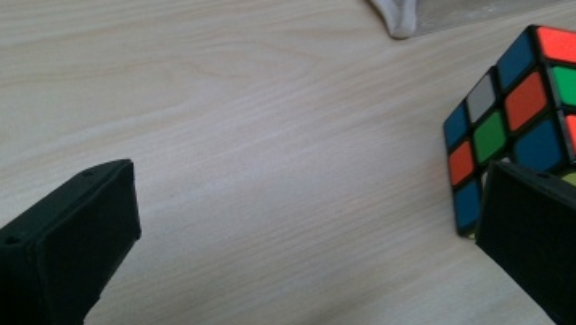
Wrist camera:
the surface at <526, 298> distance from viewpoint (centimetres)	13.1
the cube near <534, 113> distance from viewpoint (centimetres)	10.8
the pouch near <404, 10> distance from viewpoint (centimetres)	18.9
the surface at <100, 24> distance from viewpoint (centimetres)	17.2
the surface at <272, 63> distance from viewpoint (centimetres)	17.3
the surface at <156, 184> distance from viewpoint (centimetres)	13.5
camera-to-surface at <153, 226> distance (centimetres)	12.7
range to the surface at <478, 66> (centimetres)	18.9
